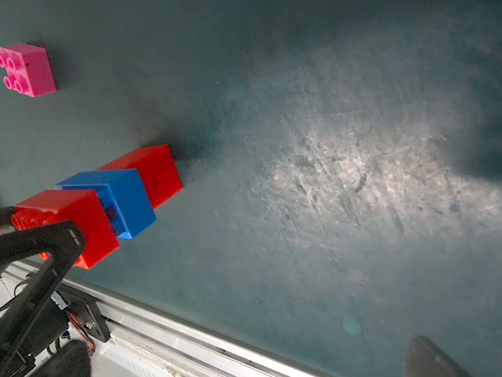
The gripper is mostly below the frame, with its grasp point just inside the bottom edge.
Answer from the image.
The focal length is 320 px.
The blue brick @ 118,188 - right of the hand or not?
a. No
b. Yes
a
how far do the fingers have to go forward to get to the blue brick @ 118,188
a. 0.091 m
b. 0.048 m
a
